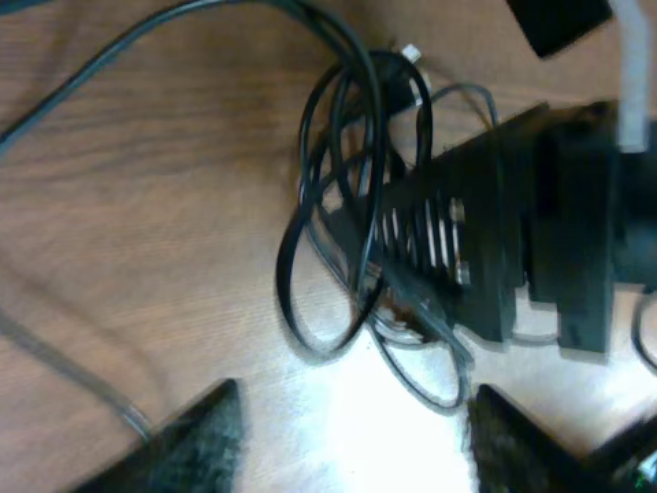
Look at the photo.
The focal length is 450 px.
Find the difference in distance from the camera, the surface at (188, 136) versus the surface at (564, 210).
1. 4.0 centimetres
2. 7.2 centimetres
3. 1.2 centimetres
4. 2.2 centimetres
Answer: 2
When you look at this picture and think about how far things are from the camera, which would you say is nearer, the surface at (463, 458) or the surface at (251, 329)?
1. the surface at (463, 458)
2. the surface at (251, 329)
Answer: 2
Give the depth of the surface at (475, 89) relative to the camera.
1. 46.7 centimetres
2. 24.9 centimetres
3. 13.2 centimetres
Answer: 2
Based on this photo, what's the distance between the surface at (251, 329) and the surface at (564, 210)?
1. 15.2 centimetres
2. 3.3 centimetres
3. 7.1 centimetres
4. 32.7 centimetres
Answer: 1
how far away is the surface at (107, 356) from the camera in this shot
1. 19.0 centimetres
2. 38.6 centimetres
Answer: 1
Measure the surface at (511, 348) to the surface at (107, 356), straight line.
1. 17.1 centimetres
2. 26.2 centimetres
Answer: 2
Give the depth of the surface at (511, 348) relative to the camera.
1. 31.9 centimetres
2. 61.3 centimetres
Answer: 1
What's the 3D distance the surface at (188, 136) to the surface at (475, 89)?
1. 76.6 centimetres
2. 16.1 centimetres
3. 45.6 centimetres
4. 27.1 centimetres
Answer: 2
